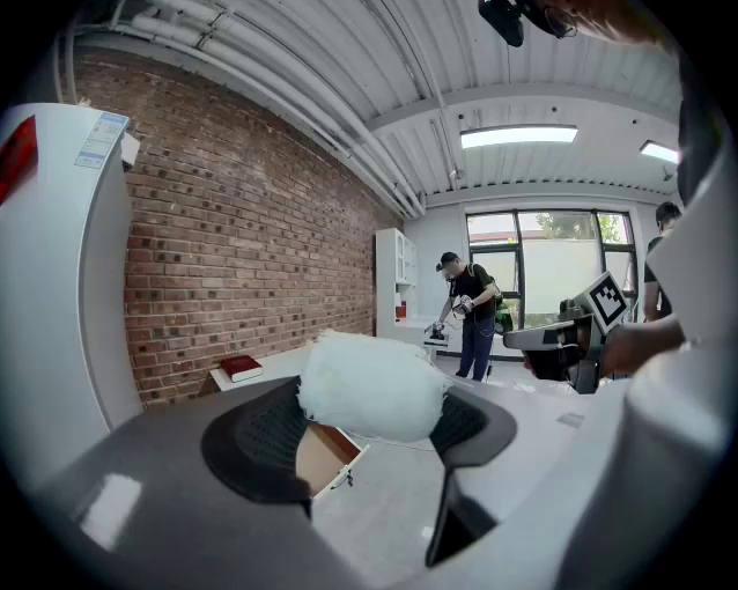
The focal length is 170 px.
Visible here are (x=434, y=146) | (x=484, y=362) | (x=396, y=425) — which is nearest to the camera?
(x=396, y=425)

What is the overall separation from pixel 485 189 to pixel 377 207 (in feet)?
6.871

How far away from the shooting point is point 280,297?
1.087 meters

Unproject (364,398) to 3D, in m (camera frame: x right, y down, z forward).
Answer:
(-0.002, 0.046, 0.070)

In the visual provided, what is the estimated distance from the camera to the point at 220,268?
2.458ft

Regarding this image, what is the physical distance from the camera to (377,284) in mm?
2125

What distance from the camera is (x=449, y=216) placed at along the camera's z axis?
297.1 cm

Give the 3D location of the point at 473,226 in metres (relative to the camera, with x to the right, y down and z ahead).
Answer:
(2.093, -1.365, 3.051)

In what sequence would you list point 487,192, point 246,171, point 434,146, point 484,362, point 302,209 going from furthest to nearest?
point 487,192
point 434,146
point 484,362
point 302,209
point 246,171

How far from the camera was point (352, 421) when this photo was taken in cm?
7.1

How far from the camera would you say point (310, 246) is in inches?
51.47

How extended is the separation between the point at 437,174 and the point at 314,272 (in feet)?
8.461

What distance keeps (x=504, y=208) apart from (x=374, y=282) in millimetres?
2991

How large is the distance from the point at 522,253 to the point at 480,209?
114.3cm

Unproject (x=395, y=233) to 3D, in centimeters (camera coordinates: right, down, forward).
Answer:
(31.6, -74.7, 201.9)

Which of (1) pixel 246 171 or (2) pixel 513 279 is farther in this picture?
(2) pixel 513 279

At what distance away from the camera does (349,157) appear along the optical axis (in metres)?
1.484

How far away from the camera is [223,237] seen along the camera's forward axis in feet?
2.463

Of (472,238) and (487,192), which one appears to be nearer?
(487,192)

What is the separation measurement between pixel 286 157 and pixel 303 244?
0.703 meters

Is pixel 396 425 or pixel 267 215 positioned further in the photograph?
pixel 267 215

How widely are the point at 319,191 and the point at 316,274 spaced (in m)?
0.751

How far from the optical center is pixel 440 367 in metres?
2.551
